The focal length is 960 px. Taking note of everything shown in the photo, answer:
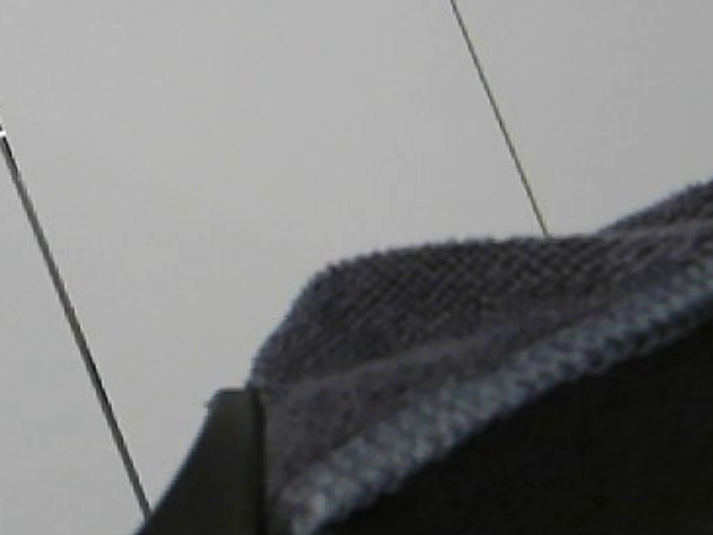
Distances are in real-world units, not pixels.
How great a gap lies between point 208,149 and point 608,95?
0.372 m

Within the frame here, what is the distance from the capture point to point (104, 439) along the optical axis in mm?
759

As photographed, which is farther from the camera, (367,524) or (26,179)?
(26,179)

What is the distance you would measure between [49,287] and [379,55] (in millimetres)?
343

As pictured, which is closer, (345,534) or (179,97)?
(345,534)

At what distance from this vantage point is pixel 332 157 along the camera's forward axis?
827 millimetres

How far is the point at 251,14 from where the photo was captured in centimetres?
80.7

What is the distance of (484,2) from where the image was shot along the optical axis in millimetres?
869

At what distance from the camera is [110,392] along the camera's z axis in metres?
0.769

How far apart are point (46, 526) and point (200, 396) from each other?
5.98 inches

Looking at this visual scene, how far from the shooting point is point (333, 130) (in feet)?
2.718

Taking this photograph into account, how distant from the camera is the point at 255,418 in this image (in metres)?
0.107

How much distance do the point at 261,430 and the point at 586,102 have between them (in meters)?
0.839

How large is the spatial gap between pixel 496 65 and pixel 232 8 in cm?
24.4

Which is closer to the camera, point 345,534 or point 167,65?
point 345,534

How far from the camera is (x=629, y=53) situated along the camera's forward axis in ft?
2.981

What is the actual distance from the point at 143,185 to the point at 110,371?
0.153m

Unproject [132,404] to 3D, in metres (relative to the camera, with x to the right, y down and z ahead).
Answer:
(-0.180, 0.110, 0.772)

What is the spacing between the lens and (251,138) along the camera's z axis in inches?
31.79

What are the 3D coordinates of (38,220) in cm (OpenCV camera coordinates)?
(-25.5, -3.7, 75.6)

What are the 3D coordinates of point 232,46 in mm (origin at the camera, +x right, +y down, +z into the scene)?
(-105, -187, 803)
